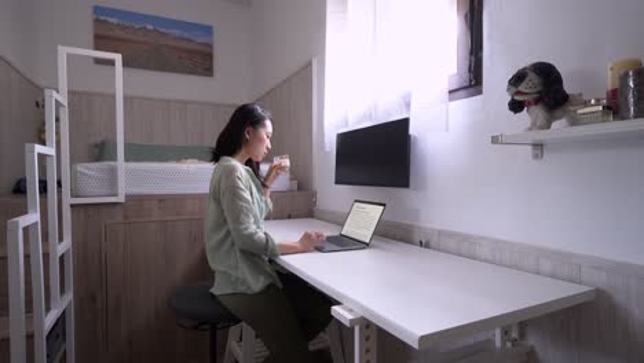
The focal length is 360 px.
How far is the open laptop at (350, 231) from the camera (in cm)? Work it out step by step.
Endpoints: (316, 248), (385, 204)
Actual size ≈ 36.0 cm
Apparent size = √((385 - 316)² + (248 - 204)²) = 82 px
Depth = focal length × actual size / apparent size = 360 × 36.0 / 82 = 158.0 cm
